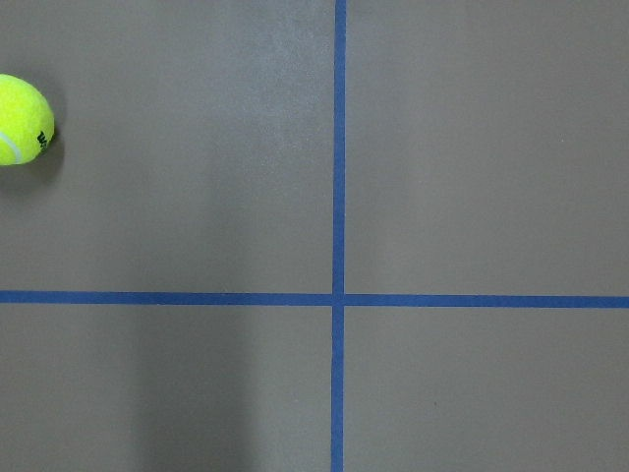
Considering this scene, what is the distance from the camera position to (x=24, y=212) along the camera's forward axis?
0.379m

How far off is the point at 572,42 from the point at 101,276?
47.1 cm

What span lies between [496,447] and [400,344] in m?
0.116

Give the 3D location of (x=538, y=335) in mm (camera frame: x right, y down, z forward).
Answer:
(192, 87, 389)

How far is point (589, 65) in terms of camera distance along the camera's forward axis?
1.376 feet

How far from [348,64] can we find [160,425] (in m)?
0.347

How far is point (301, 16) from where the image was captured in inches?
16.20

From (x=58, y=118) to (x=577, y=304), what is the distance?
0.477 m

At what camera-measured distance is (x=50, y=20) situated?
0.399m

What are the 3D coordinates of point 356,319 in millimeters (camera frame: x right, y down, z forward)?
(35, 72, 383)

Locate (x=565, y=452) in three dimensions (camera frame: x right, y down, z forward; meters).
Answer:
(0.210, 0.183, 0.379)

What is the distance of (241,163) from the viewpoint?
393 mm

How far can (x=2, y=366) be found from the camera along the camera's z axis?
1.198 ft

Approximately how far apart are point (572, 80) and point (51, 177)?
1.547 feet

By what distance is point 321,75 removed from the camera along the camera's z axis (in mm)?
406

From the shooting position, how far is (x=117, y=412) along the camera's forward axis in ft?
1.200

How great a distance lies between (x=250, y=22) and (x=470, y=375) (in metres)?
0.364

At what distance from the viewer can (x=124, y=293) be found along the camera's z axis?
1.234 feet

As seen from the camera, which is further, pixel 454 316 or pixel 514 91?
pixel 514 91

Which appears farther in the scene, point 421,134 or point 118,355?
point 421,134
